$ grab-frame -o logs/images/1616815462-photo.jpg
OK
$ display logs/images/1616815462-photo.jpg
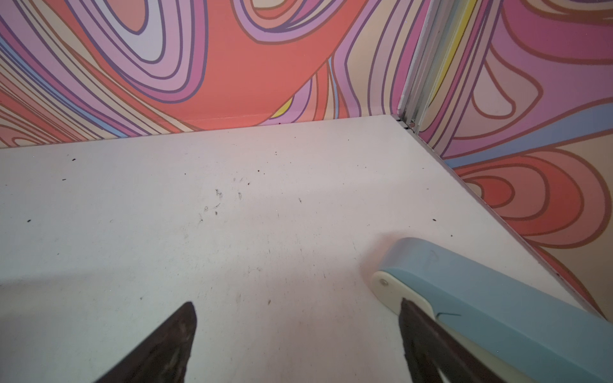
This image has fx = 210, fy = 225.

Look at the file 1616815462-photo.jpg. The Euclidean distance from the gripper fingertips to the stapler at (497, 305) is 11.8 cm.
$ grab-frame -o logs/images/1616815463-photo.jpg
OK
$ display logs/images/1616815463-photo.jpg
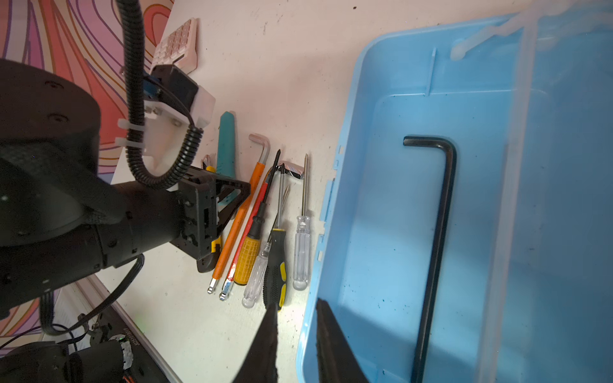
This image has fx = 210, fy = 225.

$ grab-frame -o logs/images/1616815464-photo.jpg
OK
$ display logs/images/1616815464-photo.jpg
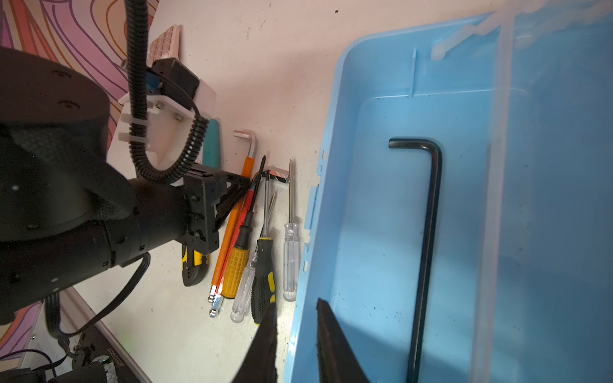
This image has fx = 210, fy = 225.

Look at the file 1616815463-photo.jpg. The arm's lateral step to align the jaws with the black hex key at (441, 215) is 13.1 cm right.
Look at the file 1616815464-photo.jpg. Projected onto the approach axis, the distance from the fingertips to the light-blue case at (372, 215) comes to 11.4 cm.
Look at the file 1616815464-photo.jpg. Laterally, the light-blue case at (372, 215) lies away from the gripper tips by 7.7 cm right.
